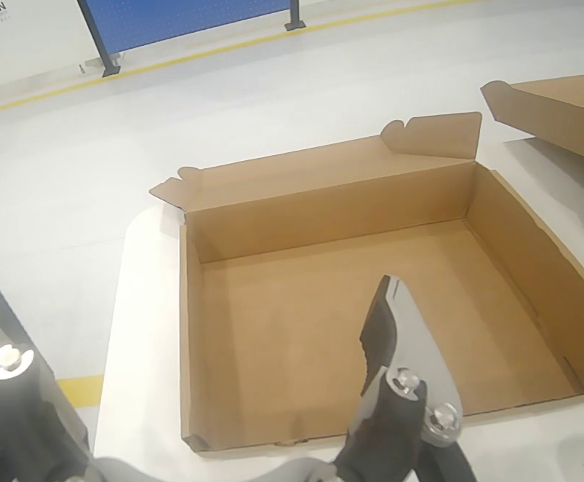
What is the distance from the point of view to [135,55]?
280.9 cm

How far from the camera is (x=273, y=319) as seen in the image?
13.77 inches

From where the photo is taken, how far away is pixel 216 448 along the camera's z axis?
0.27 m

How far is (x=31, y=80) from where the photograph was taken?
8.735 ft

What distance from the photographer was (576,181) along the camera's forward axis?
1.569 ft

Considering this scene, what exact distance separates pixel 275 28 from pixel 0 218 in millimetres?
2492

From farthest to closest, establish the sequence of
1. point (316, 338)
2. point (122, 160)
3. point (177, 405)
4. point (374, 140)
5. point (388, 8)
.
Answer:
point (388, 8), point (122, 160), point (374, 140), point (316, 338), point (177, 405)

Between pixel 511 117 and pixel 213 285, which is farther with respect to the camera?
pixel 511 117

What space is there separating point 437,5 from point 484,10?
32.9 cm

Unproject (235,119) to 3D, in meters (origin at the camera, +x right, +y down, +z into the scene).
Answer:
(-0.329, -0.718, 2.064)

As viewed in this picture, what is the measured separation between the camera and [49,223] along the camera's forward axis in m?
1.56

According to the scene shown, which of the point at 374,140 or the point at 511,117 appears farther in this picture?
the point at 374,140

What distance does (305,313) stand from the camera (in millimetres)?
355

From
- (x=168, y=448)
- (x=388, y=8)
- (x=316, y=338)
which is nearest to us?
(x=168, y=448)

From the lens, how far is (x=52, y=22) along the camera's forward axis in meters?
2.36

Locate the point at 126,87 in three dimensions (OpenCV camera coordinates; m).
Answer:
(-1.246, -1.186, 2.503)

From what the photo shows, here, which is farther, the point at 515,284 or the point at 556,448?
the point at 515,284

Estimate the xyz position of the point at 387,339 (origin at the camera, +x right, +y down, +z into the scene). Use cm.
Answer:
(2.7, 2.8, 10.6)

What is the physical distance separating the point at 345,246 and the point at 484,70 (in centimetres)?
224.2

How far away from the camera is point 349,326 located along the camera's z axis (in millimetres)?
345

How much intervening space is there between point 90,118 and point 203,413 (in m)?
2.60

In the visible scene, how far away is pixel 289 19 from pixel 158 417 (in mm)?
3212
